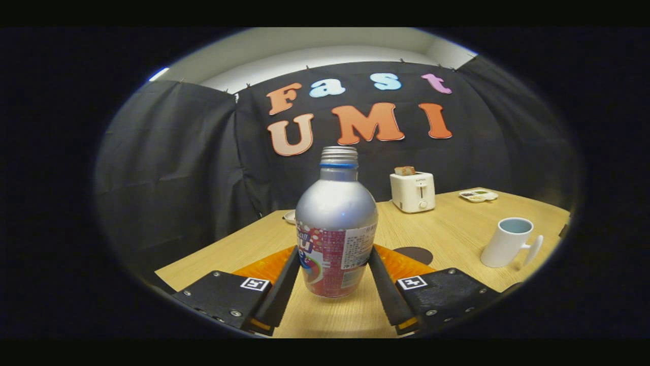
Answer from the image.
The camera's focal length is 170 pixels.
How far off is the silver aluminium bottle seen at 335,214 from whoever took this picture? approximately 0.099 meters
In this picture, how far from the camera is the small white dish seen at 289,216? approximately 0.739 meters
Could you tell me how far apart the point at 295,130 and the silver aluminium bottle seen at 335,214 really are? approximately 0.995 meters
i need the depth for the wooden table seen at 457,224 approximately 0.365 meters
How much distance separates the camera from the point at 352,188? approximately 0.108 meters
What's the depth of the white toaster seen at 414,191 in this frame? approximately 0.546 meters
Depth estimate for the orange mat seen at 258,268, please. approximately 0.094 meters
